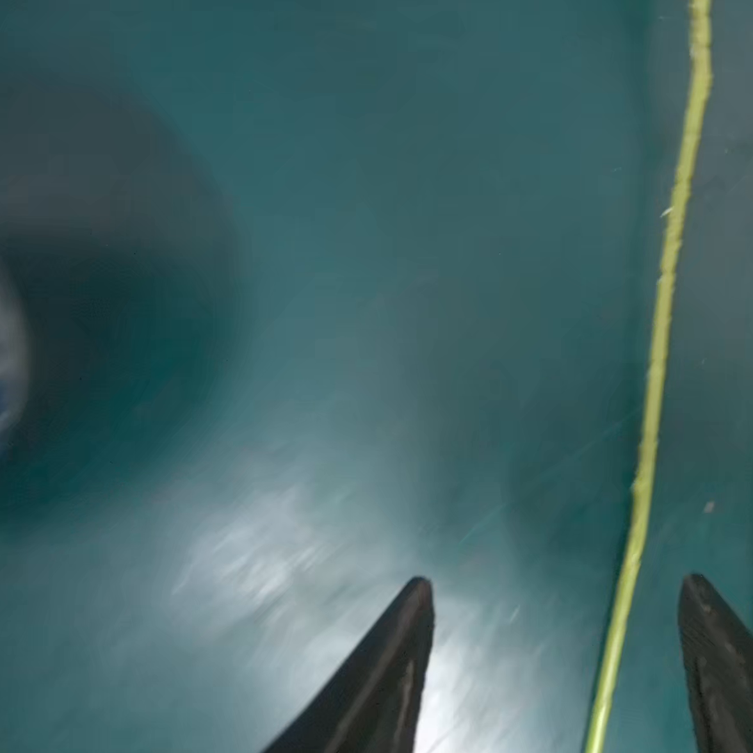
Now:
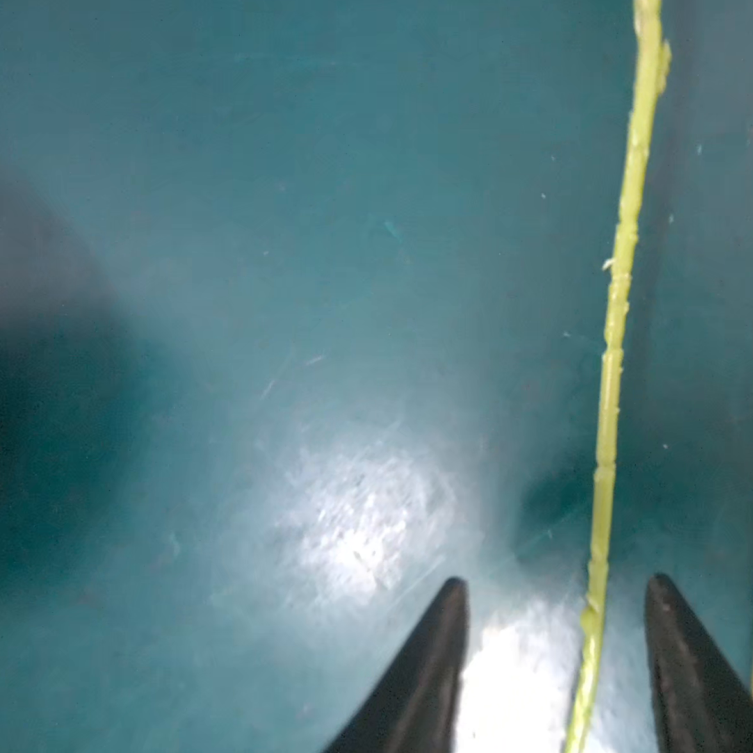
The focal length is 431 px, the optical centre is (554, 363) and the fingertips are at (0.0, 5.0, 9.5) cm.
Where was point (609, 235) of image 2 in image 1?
[668, 191]
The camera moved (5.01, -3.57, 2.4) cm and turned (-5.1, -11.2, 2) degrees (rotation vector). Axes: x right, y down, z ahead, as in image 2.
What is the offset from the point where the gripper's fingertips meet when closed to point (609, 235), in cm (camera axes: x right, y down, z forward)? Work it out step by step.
Same point in image 1: (668, 191)
Lens distortion: small
Without the rotation = (668, 191) rotated by (5.1, 11.2, -2) degrees = (764, 123)
Shift in x = 764 - 609 = 155 px
Pixels from centre = 764 - 554 = 210 px
Depth = (focal length * move right - pixels from centre * move ahead) / shift = (431 * 5.01 - 210 * 2.4) / 155 = (2159.31 - 504) / 155 = 1655.31 / 155 = 10.7 cm
Right of the camera ≈ 1.4 cm
Down from the camera ≈ -3.0 cm
From the fingertips = (right, down, depth) - fingertips = (1.4, -3.0, 10.7) - (0.0, 5.0, 9.5) = (1.4, -8.0, 1.2) cm
Is that point where the fingertips would close? no
